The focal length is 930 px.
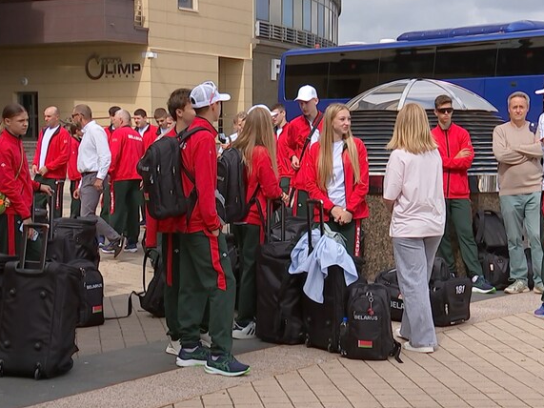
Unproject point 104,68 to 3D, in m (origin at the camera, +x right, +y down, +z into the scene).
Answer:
(-6.56, -5.32, 36.63)

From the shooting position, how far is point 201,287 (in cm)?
636

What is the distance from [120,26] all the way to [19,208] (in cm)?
2785

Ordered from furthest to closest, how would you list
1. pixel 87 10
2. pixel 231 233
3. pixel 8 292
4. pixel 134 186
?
pixel 87 10, pixel 134 186, pixel 231 233, pixel 8 292

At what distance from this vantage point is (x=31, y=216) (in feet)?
27.5

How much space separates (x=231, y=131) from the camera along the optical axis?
137ft

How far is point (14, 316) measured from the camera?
6.13m

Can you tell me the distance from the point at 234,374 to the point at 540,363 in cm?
220

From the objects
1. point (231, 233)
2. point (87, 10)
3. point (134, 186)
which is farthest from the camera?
point (87, 10)

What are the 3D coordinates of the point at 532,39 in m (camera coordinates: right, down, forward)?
(5.84, -3.69, 20.63)

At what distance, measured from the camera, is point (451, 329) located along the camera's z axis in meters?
7.68

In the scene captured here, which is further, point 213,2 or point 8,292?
point 213,2

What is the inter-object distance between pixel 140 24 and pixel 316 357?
3050cm

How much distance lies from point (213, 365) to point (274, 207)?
1.94 meters

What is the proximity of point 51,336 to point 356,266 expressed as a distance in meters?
2.33

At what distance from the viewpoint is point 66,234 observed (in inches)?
350

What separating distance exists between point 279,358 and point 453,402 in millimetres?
1481

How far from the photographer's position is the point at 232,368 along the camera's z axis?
6139mm

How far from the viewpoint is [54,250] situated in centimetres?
837

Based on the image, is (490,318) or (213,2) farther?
(213,2)

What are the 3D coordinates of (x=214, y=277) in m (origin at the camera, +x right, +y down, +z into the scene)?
(-0.38, 0.49, 6.23)

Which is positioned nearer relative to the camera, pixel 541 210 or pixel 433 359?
pixel 433 359

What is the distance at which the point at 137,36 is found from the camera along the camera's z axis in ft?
116
